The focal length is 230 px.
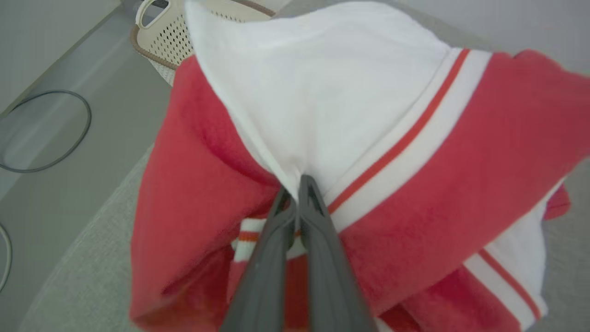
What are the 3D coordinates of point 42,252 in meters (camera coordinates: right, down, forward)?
(-0.503, 0.189, 0.422)

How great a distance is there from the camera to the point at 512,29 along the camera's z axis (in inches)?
11.70

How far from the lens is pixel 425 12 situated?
0.334 m

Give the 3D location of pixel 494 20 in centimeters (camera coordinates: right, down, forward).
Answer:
(28.4, -19.4, 30.0)

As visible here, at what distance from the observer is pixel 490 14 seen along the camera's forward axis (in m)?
0.297

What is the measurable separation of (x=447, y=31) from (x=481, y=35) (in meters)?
0.048

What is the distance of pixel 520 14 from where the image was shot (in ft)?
0.919

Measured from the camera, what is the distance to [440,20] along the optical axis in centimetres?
33.3

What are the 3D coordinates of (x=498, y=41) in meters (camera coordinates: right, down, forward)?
(0.305, -0.175, 0.318)

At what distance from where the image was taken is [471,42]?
0.337 meters

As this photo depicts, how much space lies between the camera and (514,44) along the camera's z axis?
1.017 ft

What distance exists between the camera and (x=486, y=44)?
0.328 metres

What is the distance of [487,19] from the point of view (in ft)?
0.995
